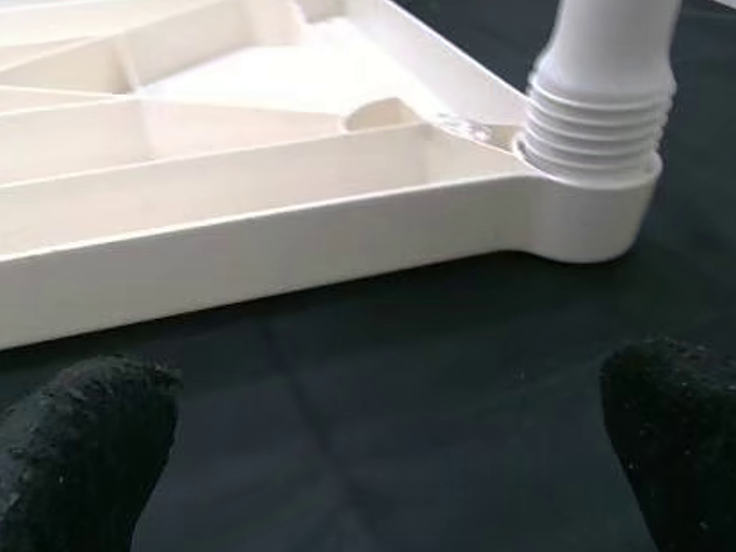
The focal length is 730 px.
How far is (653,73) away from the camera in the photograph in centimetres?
24.2

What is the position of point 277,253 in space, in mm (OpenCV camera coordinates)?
(-29, -7, 231)

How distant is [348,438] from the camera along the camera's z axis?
197 mm

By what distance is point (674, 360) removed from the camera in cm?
8.8

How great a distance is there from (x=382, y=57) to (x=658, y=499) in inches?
14.20

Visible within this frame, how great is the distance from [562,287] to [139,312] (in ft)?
0.463

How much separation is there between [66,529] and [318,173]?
8.28 inches

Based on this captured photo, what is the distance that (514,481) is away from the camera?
0.186 metres

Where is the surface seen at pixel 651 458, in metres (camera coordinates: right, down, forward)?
(0.034, 0.022, 0.089)

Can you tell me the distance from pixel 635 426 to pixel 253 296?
162 mm

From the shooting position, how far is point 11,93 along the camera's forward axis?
314 millimetres

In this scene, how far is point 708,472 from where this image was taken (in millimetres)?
77

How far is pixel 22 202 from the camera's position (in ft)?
0.759

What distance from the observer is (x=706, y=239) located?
281 mm

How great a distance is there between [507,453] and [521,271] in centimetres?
8.5

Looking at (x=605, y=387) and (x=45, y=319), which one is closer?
(x=605, y=387)

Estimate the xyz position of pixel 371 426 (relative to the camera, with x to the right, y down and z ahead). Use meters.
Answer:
(0.001, 0.042, 0.200)

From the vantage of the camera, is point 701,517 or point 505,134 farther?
point 505,134

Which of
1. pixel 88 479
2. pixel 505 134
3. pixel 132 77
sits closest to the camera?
pixel 88 479

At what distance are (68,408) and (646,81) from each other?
221 millimetres

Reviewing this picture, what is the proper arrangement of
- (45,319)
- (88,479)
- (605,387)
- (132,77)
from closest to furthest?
(88,479), (605,387), (45,319), (132,77)

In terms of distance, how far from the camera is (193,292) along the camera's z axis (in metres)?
0.229

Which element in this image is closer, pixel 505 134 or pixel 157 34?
pixel 505 134
